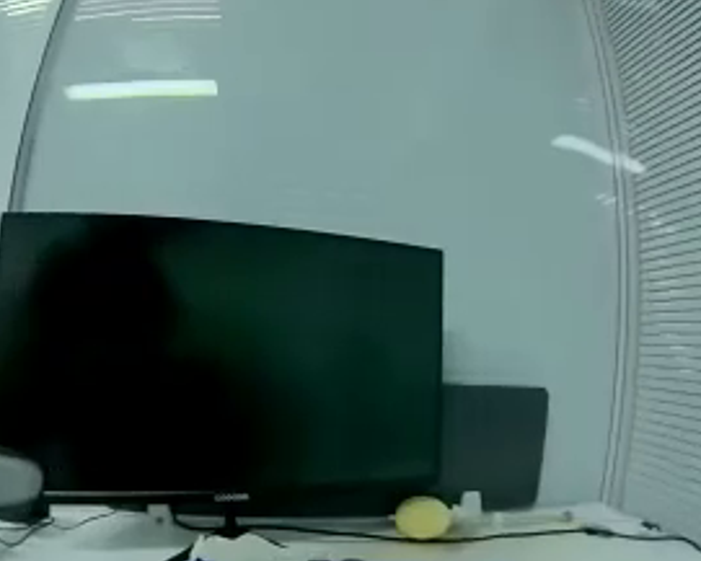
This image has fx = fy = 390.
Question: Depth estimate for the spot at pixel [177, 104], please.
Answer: 71.7 centimetres

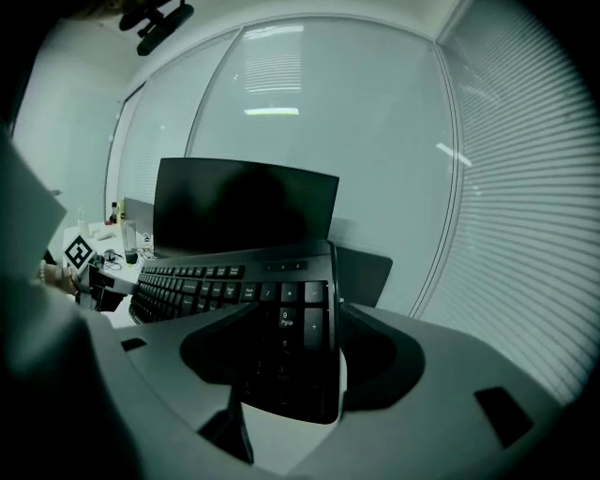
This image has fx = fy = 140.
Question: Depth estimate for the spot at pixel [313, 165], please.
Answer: 49.4 centimetres

